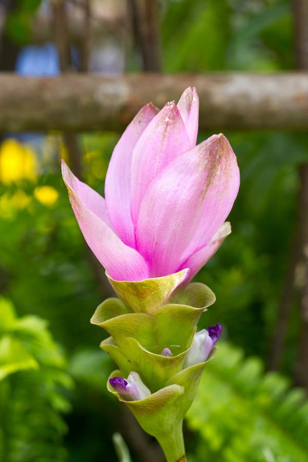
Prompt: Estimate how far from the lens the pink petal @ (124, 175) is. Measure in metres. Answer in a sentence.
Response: The distance from the camera to the pink petal @ (124, 175) is 0.324 metres.

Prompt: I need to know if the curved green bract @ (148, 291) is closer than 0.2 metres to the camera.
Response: no

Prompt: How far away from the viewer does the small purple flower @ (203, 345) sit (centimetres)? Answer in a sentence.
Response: Along the camera's viewing axis, the small purple flower @ (203, 345) is 31.9 centimetres out.

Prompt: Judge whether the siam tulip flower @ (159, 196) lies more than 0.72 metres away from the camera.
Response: no

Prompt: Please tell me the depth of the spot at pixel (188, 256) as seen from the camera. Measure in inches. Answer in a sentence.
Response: The estimated depth of the spot at pixel (188, 256) from the camera is 12.1 inches.

